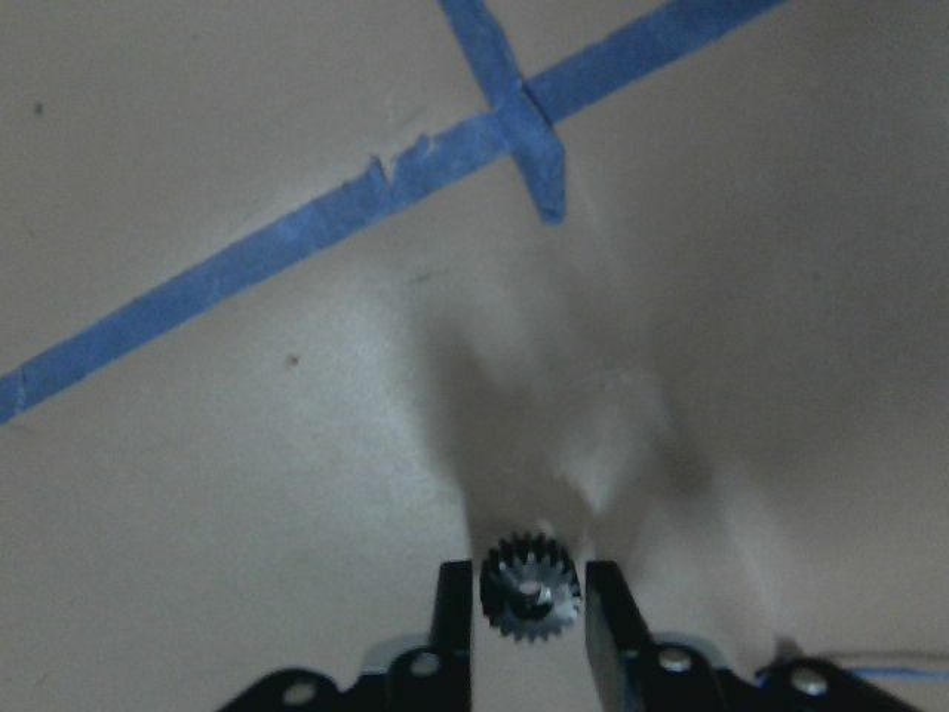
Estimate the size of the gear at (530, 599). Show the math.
Physical size ≈ 2.2 cm
Endpoints: (530, 536), (530, 640)
Apparent size = 640 − 536 = 104 px
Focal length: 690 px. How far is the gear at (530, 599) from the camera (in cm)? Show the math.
Depth = focal length × physical size ÷ apparent size = 690 × 2.2 ÷ 104 = 14.6 cm
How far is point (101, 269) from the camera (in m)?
0.16
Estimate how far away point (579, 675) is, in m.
0.17
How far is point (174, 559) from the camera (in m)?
0.18
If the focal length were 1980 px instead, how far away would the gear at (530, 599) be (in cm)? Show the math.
Depth = focal length × physical size ÷ apparent size = 1980 × 2.2 ÷ 104 = 41.9 cm
